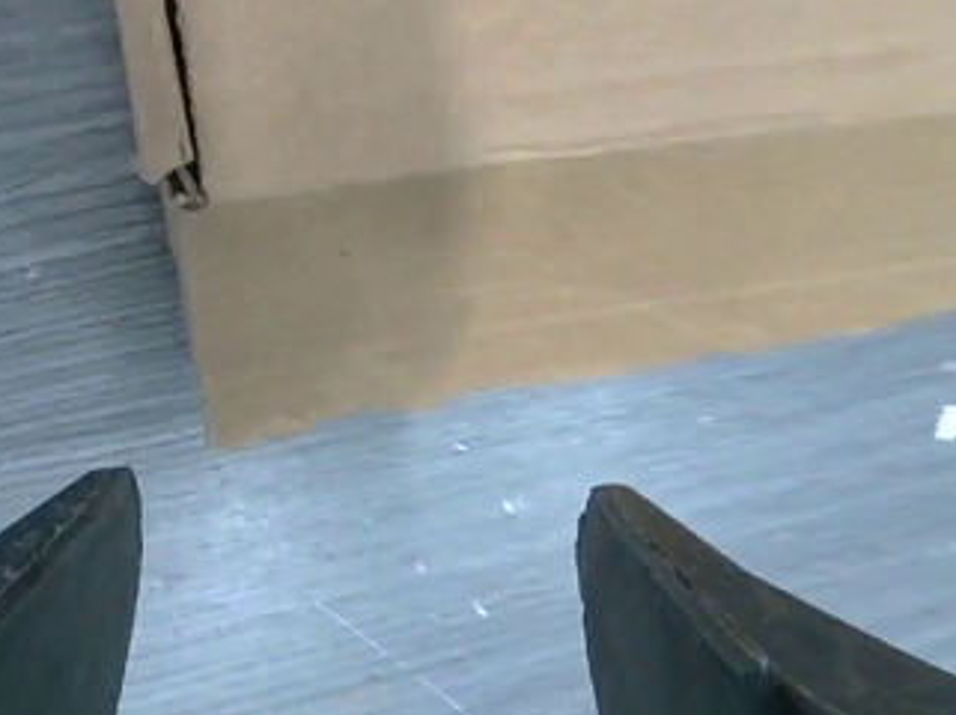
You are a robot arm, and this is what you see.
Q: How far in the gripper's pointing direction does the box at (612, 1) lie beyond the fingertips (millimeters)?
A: 54 mm
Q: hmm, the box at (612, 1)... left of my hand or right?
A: right
